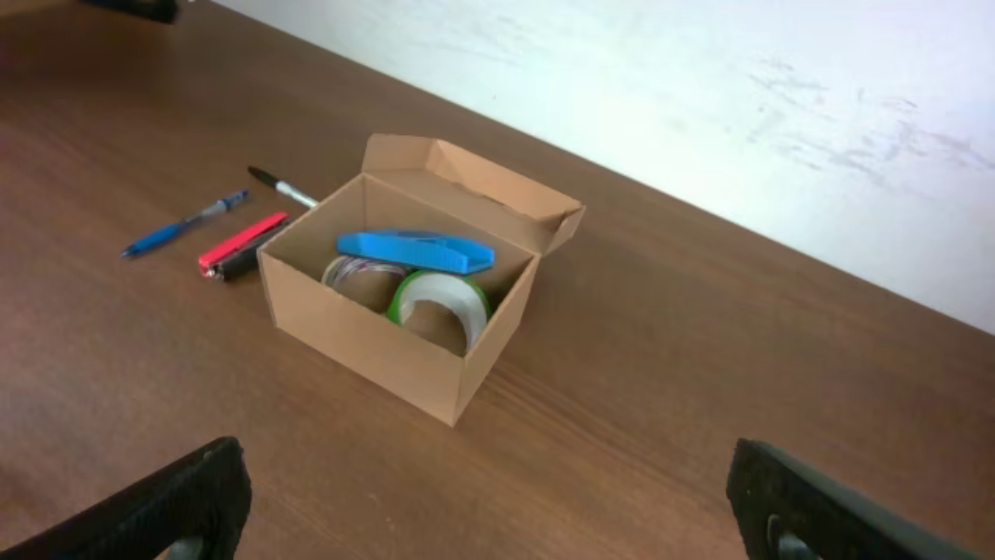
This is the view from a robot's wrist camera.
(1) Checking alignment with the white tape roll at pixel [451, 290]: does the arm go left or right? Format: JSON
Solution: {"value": "left"}
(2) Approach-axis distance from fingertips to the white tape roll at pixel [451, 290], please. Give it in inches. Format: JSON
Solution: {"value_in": 13.4}
